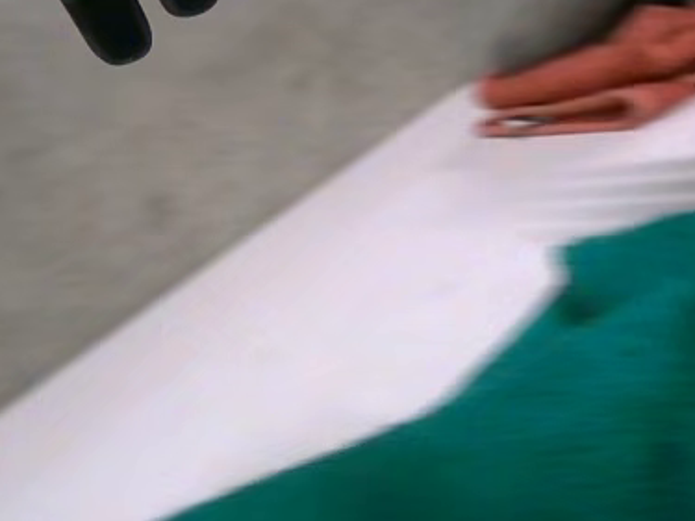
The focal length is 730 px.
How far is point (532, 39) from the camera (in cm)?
101.7
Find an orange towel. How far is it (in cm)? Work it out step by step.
Position in the image: (616, 84)
Edges: (583, 48), (620, 129)
Span in the image = sqrt((620 - 583)**2 + (129 - 48)**2) = 89 px
Physical span ~ 6.6 cm
Distance = focal length * physical span / span in the image = 730 * 6.6 / 89 = 54.1 cm
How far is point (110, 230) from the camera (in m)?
0.640
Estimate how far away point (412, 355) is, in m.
0.364
